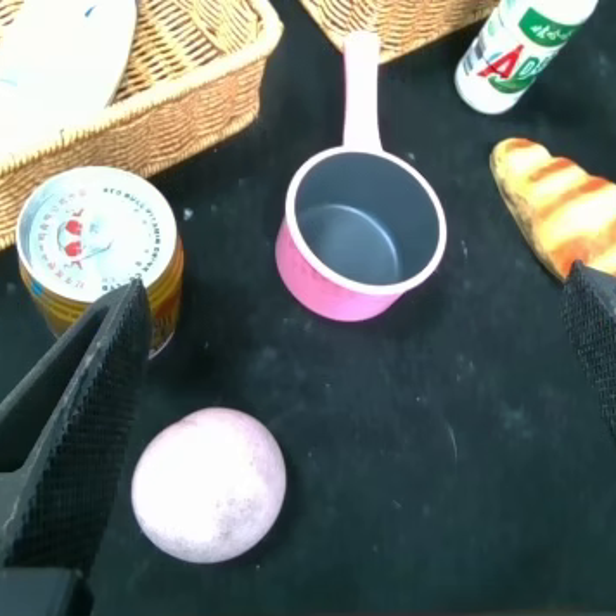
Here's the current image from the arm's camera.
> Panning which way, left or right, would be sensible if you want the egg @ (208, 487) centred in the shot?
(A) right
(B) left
B
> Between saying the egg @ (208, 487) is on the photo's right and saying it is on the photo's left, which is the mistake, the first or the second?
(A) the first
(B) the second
A
